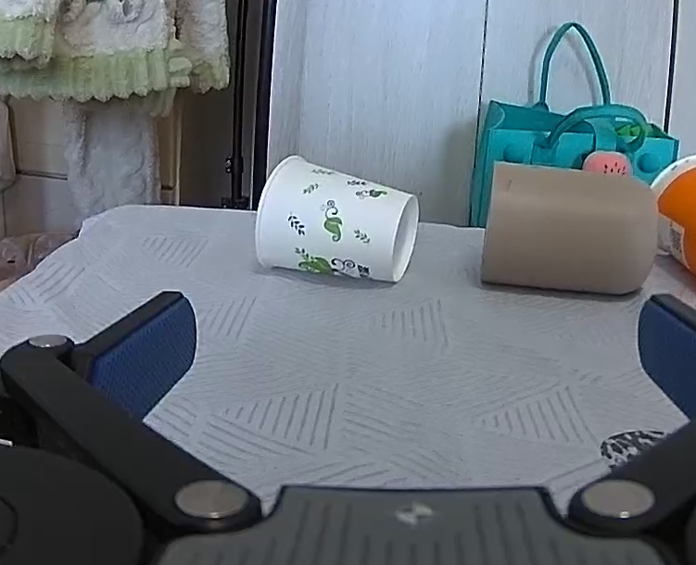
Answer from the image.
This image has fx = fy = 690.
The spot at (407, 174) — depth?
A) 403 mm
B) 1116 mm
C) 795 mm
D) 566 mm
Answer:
B
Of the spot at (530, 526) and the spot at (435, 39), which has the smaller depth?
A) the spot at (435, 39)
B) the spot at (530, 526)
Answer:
B
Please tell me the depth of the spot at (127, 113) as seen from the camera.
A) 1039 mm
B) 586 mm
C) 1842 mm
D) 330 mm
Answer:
A
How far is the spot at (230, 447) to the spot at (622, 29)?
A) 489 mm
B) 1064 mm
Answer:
B
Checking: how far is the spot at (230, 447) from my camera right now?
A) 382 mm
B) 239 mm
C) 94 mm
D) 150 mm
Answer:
B
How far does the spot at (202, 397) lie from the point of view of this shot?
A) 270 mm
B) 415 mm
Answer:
A
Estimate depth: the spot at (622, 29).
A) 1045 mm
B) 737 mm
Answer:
A
